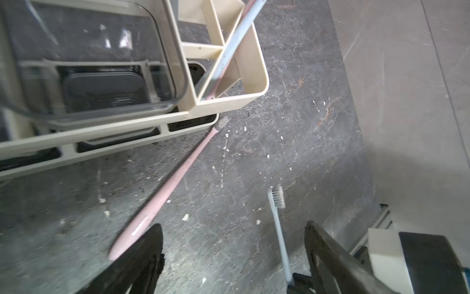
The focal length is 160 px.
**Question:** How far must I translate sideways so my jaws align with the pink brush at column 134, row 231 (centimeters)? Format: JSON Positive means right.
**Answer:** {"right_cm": -9.9}

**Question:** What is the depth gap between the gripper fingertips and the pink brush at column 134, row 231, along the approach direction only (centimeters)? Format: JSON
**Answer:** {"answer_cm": 4.6}

